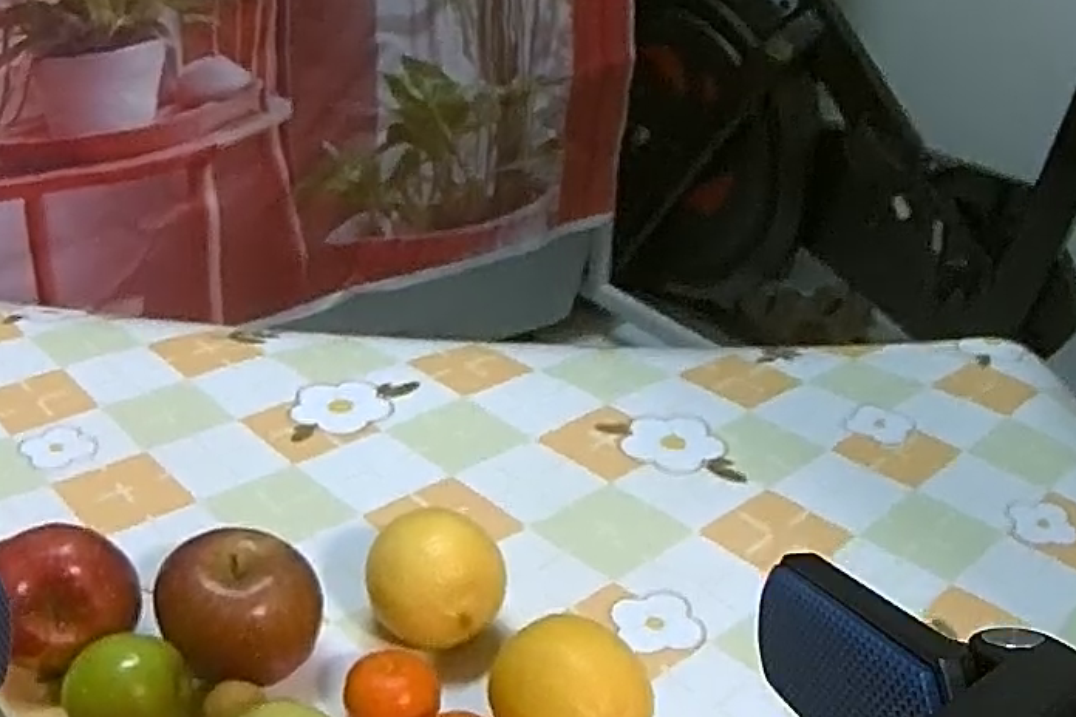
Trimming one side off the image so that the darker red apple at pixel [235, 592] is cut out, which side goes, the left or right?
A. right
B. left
B
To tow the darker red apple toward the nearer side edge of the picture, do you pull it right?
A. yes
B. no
B
